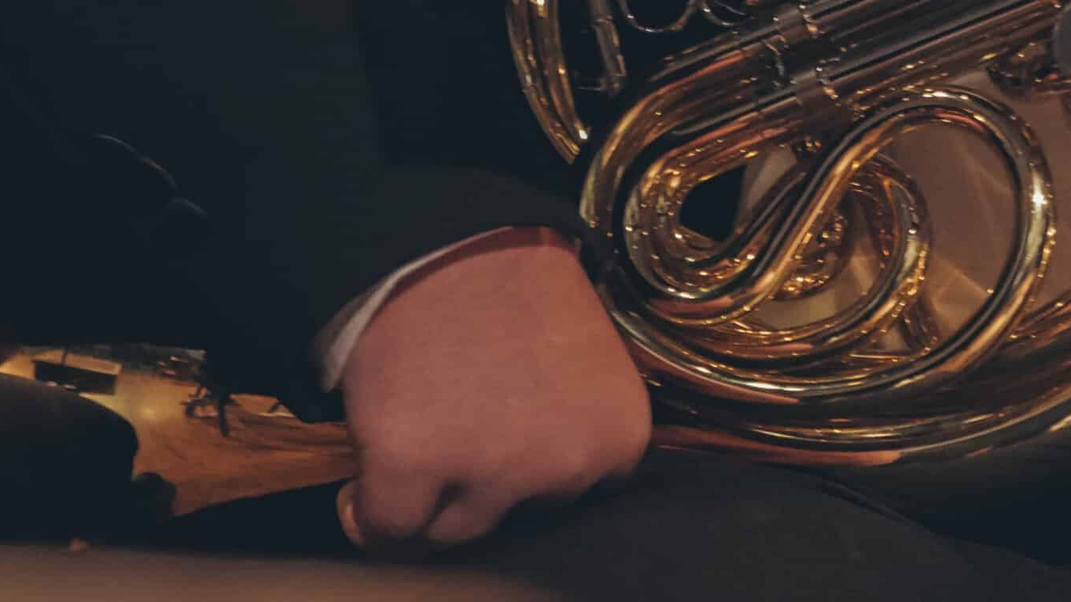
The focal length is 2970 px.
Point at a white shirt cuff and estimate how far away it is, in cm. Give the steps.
Position in the image: (382, 293)
Opposite edges: (311, 355), (547, 228)
Size in pixels = √((547 − 311)² + (355 − 228)²) = 268 px
Physical size ≈ 7.9 cm
Depth = focal length × physical size ÷ size in pixels = 2970 × 7.9 ÷ 268 = 87.5 cm
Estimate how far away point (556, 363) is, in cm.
86.9
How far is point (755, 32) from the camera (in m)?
0.974
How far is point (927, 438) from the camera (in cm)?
94.1
